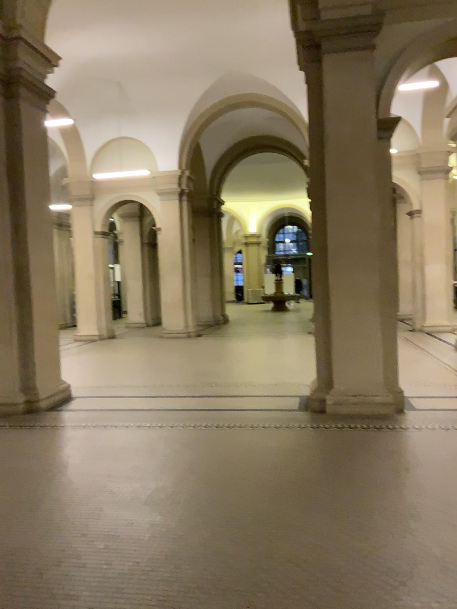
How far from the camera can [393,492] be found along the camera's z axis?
3514 millimetres

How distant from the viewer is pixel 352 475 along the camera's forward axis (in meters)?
3.83

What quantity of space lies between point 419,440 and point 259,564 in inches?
98.2

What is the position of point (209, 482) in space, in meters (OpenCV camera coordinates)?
(-0.13, 1.37, 3.76)

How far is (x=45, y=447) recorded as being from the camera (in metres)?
4.70

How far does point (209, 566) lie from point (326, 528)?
2.54ft

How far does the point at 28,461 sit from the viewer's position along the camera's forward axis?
436 cm

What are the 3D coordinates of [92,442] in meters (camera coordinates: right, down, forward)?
(-1.27, 1.36, 4.77)

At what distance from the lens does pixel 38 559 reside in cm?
280

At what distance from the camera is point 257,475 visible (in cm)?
388

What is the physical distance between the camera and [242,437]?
482 centimetres

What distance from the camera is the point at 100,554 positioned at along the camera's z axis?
2822 millimetres

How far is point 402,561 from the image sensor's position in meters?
2.65

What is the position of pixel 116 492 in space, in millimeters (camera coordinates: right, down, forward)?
(-797, 1400, 3648)
